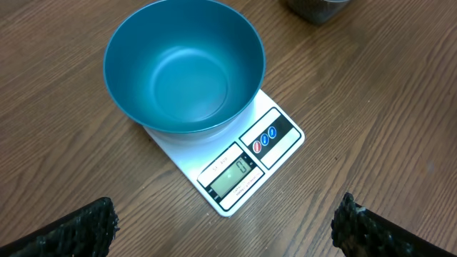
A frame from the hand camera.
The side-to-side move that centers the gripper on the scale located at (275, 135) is 0.060 metres right.
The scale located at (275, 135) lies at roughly 0.304 metres from the camera.
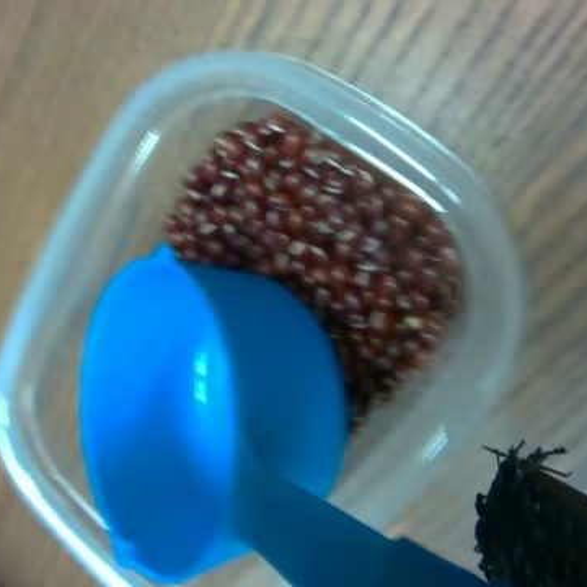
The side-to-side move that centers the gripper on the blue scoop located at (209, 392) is 0.009 metres left.
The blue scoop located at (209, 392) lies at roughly 0.184 metres from the camera.
